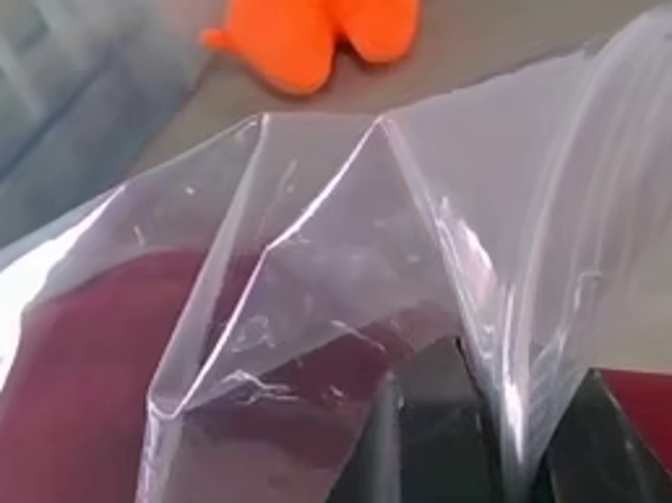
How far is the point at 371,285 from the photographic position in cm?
10.9

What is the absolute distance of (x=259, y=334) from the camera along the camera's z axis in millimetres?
114

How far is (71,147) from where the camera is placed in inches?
15.54

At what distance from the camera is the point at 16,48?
0.38 meters

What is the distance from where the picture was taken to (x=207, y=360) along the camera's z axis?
0.12m

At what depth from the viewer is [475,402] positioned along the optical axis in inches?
2.89

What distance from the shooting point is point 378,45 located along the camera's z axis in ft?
1.35

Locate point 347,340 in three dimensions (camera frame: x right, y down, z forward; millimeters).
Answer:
(1, 10, 110)

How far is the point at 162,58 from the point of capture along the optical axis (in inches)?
16.73

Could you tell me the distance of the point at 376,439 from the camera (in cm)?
7.2

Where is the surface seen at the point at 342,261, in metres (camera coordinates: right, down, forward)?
(0.001, 0.001, 0.112)
